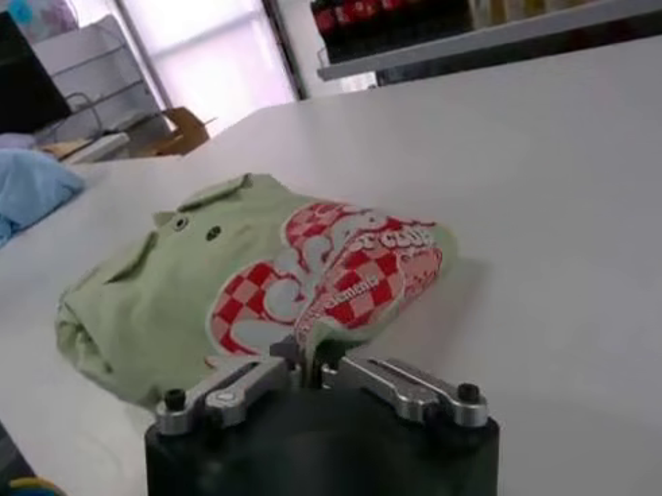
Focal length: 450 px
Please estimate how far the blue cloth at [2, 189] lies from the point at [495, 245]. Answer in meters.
Approximately 0.767 meters.

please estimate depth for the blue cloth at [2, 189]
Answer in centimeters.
The blue cloth at [2, 189] sits about 69.2 centimeters away.

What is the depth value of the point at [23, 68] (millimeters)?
The point at [23, 68] sits about 1293 millimeters away.

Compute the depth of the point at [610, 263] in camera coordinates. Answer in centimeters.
24.6 centimeters.

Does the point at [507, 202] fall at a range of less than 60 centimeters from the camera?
yes

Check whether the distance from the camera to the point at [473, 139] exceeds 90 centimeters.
no

